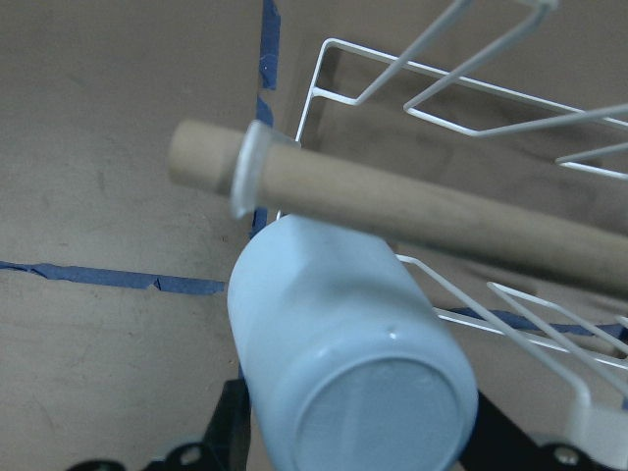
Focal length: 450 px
Could you figure out which of the point at x=354, y=236 and the point at x=315, y=180 is farther away? Use a full sentence.
Answer:
Measured from the camera, the farther of the point at x=354, y=236 and the point at x=315, y=180 is the point at x=354, y=236.
what depth is the point at x=131, y=396 at
A rough figure will do. Use a full sentence.
Answer:
The point at x=131, y=396 has a depth from the camera of 0.29m.
The point at x=530, y=206 — depth? A rough figure will do. Use a full sentence.
Answer:
The point at x=530, y=206 appears at a camera distance of 0.26m.
Give the 3D distance separating the point at x=131, y=396 and the point at x=354, y=236. A rough figure will do. Use a full sentence.
Answer:
Taking depth into account, the point at x=131, y=396 and the point at x=354, y=236 are 0.21m apart.
